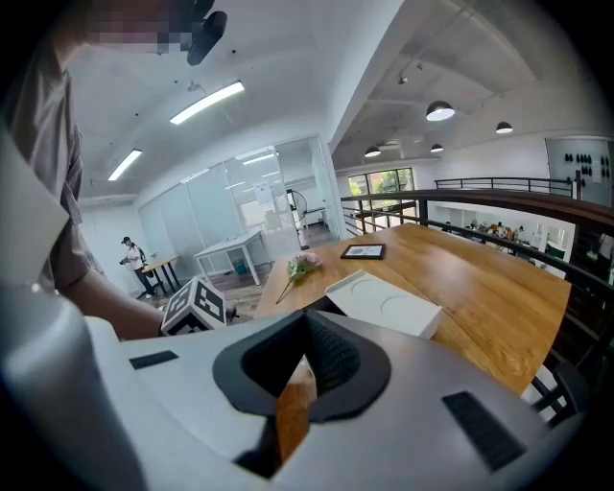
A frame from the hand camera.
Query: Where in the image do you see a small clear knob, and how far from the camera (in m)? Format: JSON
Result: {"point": null, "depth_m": null}
